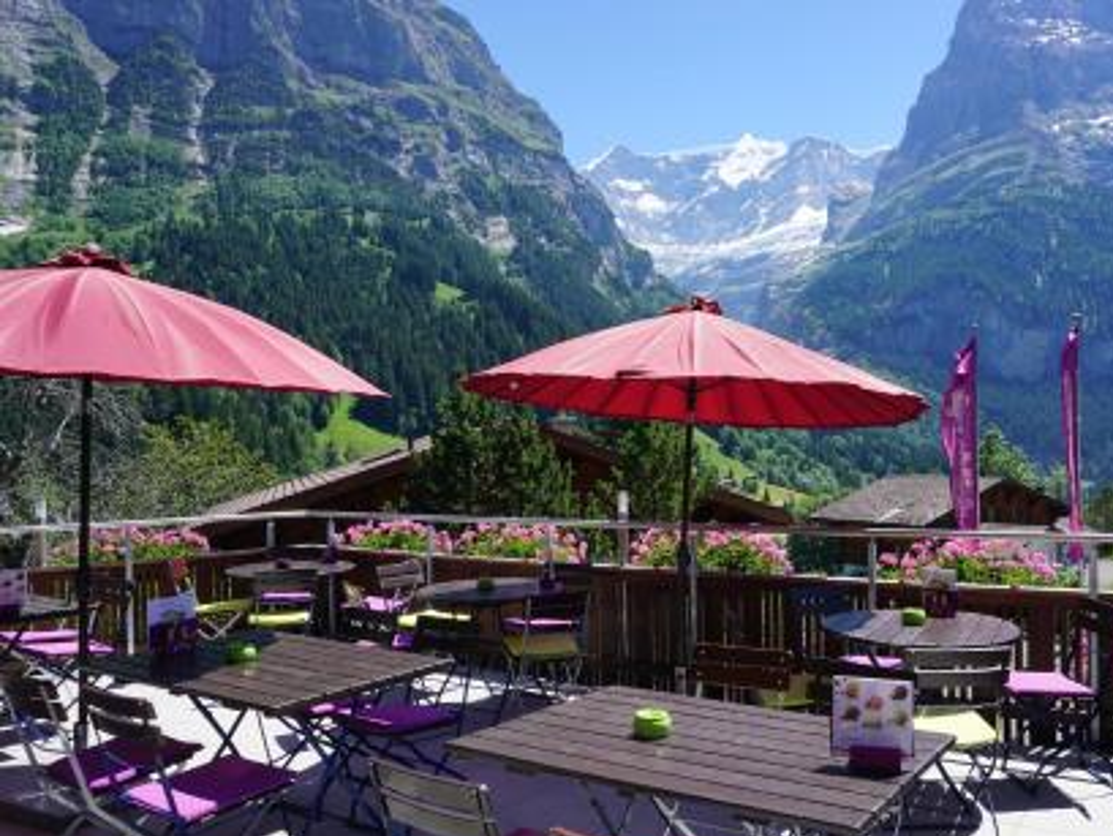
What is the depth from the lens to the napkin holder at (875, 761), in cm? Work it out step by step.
Edges: (847, 760), (902, 763)
Real size parallel to the image plane ≈ 16.7 cm
Size in pixels = sqrt((902 - 847)^2 + (763 - 760)^2) = 55 px
Focal length ≈ 1180 px
Depth = focal length * real size / size in pixels = 1180 * 16.7 / 55 = 358.3 cm
